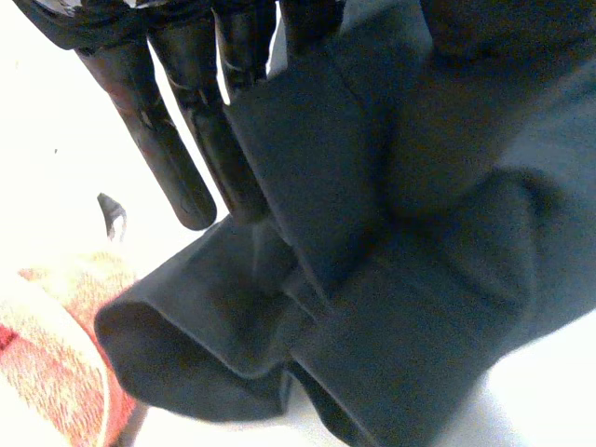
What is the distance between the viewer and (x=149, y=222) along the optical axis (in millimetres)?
391

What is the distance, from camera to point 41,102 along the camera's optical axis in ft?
1.709

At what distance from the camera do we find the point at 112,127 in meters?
0.577

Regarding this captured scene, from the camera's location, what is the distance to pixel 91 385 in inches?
7.40

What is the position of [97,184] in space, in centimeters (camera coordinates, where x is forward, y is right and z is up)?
(58.6, -32.5, 6.7)

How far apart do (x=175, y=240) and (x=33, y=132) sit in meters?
0.373

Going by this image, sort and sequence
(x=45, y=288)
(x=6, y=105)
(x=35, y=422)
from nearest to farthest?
(x=35, y=422)
(x=45, y=288)
(x=6, y=105)

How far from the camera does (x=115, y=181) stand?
59.9 cm

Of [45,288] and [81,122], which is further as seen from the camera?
[81,122]

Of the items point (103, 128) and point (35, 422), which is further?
point (103, 128)

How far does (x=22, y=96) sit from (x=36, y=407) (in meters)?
0.496

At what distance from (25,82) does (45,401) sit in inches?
19.76

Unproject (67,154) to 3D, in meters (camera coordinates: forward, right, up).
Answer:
(0.554, -0.353, 0.111)

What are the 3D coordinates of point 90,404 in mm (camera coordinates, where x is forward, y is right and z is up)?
(179, -103, -88)

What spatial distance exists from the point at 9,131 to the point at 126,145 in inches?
5.93

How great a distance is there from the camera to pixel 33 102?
0.516 meters

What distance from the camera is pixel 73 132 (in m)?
0.550

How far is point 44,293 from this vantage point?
0.219 m

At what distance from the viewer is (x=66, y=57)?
0.523 metres

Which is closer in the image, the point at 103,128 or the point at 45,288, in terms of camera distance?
the point at 45,288

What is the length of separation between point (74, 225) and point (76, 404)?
0.280m

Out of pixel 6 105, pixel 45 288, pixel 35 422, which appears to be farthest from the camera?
pixel 6 105

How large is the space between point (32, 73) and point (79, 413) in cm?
52.3
